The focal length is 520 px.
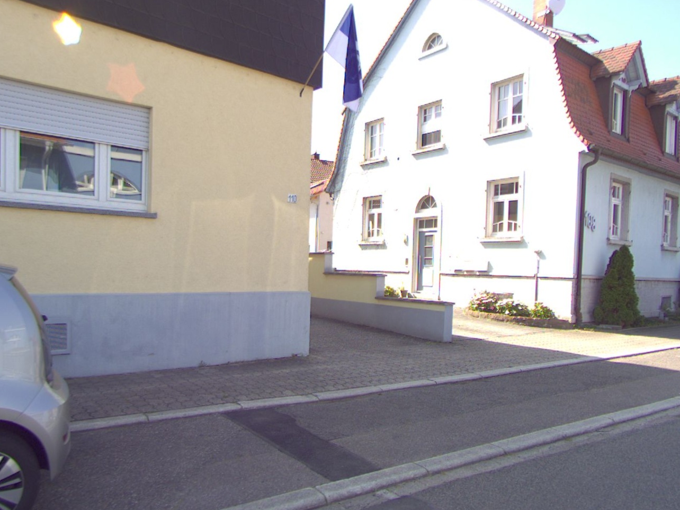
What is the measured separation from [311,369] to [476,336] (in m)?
5.53

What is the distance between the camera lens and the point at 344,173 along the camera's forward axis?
21744mm

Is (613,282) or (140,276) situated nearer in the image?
(140,276)

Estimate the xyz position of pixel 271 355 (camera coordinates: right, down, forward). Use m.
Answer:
(-1.06, 1.49, 7.90)

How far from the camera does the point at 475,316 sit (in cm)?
1474

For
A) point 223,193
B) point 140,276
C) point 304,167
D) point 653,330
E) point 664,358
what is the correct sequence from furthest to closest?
point 653,330
point 664,358
point 304,167
point 223,193
point 140,276

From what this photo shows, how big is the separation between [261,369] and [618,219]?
1368 cm

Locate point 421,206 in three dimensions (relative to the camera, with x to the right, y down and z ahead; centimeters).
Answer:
(276, -159, 1871)

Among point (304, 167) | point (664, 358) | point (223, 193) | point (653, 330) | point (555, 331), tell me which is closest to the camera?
point (223, 193)

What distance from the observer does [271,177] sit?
7.90m

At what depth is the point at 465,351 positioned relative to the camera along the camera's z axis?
31.2ft

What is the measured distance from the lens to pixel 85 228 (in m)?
6.01

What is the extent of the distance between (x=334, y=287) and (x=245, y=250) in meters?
5.89

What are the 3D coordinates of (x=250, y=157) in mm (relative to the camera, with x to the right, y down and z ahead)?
(-1341, -1385, 7713)

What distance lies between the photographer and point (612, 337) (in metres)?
12.6

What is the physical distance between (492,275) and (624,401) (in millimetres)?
9596

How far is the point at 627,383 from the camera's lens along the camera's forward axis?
25.7ft

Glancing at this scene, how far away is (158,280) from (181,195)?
1.16 meters

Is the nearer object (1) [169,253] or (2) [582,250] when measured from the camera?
(1) [169,253]

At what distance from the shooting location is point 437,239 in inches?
704

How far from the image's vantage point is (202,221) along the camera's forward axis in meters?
7.12

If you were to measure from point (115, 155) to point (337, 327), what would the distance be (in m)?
6.05

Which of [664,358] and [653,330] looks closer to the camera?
[664,358]
